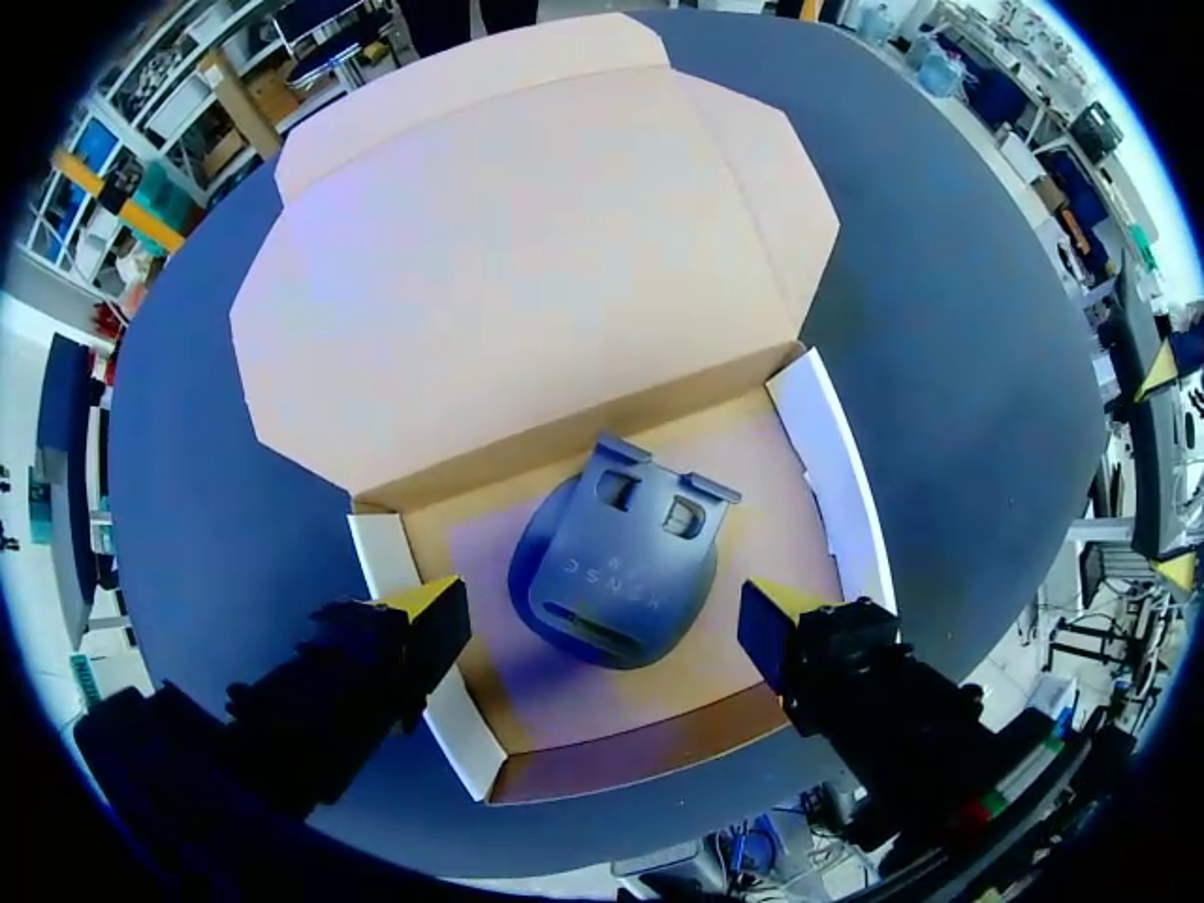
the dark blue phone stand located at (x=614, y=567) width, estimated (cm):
8.0
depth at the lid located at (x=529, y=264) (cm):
12.0
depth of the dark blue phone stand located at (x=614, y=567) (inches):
5.5
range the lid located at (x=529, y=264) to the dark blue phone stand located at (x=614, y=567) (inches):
4.3
